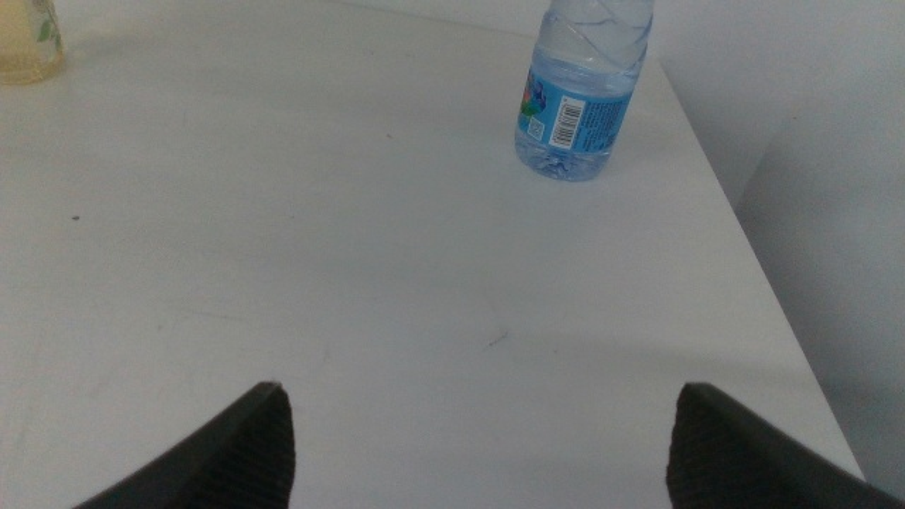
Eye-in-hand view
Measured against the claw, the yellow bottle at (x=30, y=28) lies left.
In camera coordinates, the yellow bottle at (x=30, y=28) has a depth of 391 millimeters.
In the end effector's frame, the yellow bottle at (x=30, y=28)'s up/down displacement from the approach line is 69 millimeters up.
